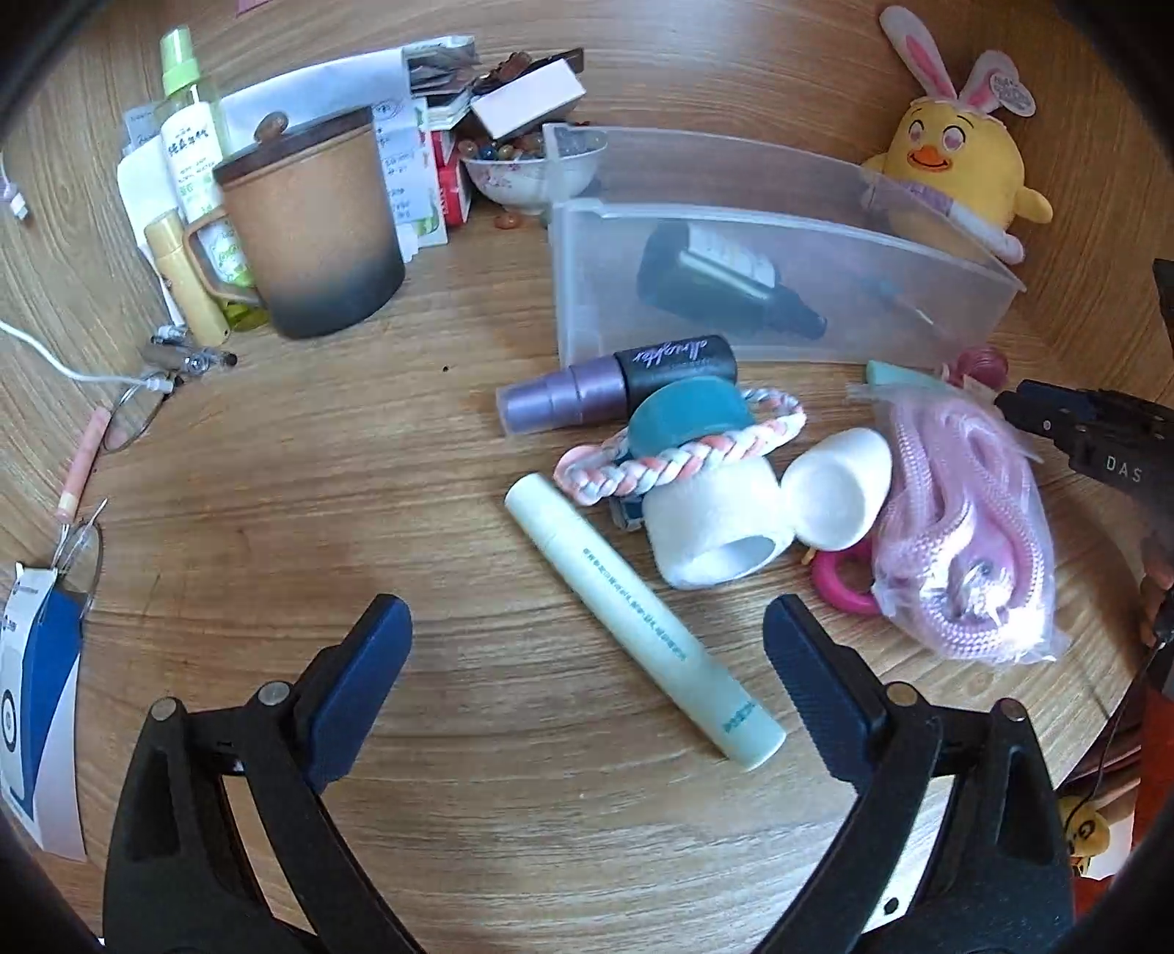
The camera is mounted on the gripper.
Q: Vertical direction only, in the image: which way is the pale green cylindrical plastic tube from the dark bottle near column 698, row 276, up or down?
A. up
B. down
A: B
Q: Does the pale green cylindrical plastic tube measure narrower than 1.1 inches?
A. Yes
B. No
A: A
